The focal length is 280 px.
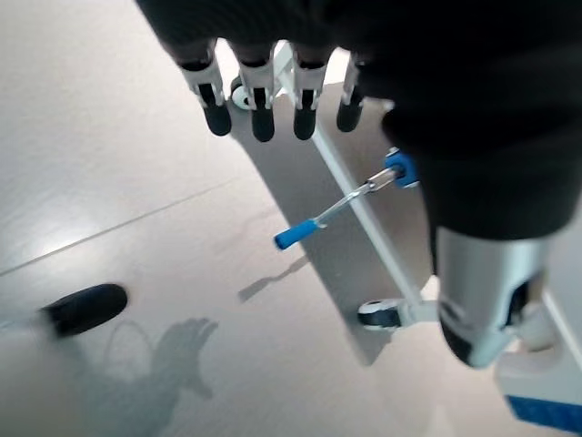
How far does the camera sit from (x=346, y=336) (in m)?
0.728

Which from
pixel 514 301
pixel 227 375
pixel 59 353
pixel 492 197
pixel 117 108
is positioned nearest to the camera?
pixel 492 197

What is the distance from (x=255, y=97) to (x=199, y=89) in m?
0.034

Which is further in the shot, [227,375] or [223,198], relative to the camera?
[223,198]

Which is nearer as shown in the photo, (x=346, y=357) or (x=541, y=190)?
(x=541, y=190)

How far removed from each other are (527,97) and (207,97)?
13.0 centimetres

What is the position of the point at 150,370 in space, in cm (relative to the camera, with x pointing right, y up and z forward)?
(-26.5, -24.4, 51.5)

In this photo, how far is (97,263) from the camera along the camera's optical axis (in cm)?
52.1

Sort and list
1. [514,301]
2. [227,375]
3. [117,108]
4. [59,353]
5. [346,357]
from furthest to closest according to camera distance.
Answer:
[346,357], [117,108], [227,375], [59,353], [514,301]

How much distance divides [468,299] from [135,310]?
55.6 centimetres

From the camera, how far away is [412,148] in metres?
0.077

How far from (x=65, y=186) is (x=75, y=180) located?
0.064 feet

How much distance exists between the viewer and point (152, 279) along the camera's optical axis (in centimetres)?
55.5

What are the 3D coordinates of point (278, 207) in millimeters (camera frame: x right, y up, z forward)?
(-48, 74, 746)

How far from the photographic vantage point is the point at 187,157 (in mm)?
665

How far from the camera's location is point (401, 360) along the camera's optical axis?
790 mm

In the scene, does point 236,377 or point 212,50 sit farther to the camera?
point 236,377

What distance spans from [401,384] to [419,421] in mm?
109

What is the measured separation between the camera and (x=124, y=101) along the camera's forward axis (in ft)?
2.076

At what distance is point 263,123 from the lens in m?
0.189

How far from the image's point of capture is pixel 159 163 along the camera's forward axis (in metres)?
0.629

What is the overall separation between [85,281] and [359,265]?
0.640 meters

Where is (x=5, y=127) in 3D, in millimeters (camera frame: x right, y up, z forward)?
(-532, 197, 512)
